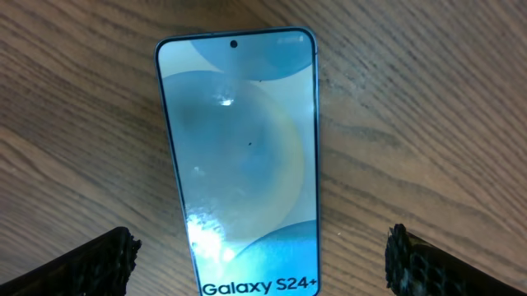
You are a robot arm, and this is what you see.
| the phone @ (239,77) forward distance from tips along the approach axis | 58 mm |
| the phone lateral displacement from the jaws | left: 11 mm |
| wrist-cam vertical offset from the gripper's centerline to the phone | up: 47 mm |
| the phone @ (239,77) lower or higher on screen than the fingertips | higher |
